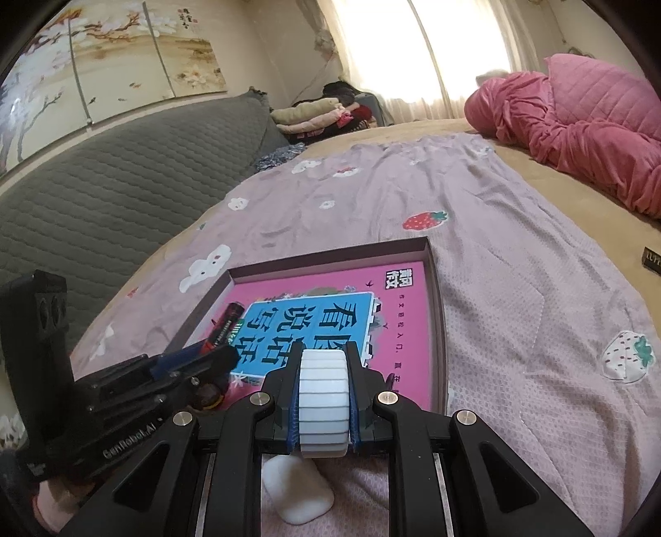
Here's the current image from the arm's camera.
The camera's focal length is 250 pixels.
Does the gap between the lens and the white ribbed cylinder at x=323, y=399 exceed 0.045 meters? Yes or no?
Yes

Assess if the white rounded case at x=298, y=492 is at a larger distance from the camera than the point at x=372, y=302. Yes or no?
No

What's the distance to the point at x=120, y=390 from the camera position?
Roughly 0.125 meters

